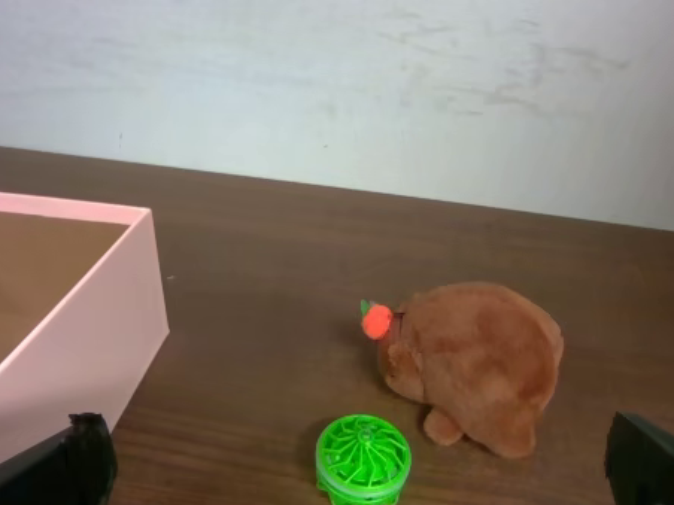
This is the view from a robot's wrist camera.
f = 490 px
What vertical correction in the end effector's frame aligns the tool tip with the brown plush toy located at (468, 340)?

8.3 cm down

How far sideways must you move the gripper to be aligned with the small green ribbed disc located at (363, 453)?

0.8 cm right

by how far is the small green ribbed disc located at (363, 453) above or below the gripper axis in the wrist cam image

12.6 cm down

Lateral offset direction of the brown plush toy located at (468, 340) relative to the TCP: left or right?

right

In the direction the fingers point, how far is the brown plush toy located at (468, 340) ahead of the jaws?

about 16.4 cm

